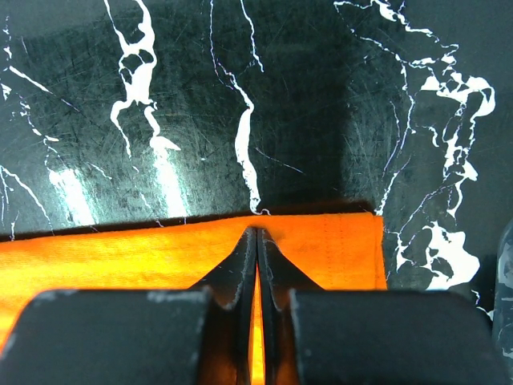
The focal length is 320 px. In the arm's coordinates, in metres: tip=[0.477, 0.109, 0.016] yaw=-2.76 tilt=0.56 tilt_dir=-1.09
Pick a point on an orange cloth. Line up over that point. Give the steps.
Orange cloth: pixel (335, 248)
Where the gripper would land: (256, 233)
Offset right in the picture ~ 0.037 m
Offset up in the picture ~ -0.004 m
Picture right, in the arm's axes = (cos(yaw), sin(yaw)) = (cos(-2.76), sin(-2.76)) = (-0.928, -0.372)
Picture up, in the arm's axes = (-sin(yaw), cos(yaw)) = (0.372, -0.928)
Move = offset right * picture right + offset up * picture up = 0.037 * (-0.928, -0.372) + (-0.004) * (0.372, -0.928) = (-0.036, -0.010) m
Goal = tip + move = (0.477, 0.109) + (-0.036, -0.010) = (0.441, 0.099) m
Distance to move = sqrt((-0.036)**2 + (-0.010)**2) = 0.037 m
Already lined up (within 0.02 m)? 0.037 >= 0.02, so no
